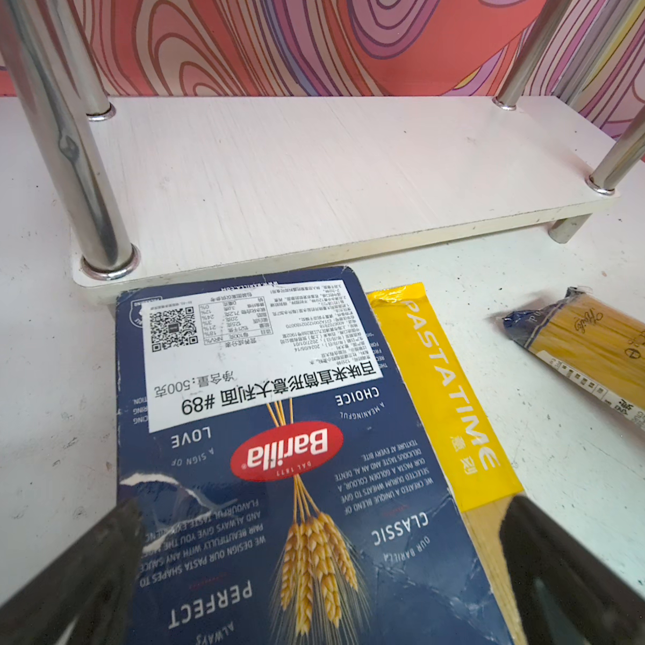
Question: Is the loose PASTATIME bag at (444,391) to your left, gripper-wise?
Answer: No

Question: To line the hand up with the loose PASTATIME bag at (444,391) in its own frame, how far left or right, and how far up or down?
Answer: Go 3.2 in to the right and 2.3 in down.

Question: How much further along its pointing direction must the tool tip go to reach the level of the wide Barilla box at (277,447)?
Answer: Approx. 2.2 in.

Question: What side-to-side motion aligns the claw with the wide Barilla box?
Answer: 0.7 in to the left, more or less.

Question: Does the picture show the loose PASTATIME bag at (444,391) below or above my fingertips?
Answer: The loose PASTATIME bag at (444,391) appears above the fingertips in the picture.

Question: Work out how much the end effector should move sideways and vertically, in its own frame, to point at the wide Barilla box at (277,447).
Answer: The in-plane displacement from the gripper axis to the wide Barilla box at (277,447) amounts to 0.7 in to the left and 1.3 in down.

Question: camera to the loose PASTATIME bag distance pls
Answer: It's 9.3 in away.

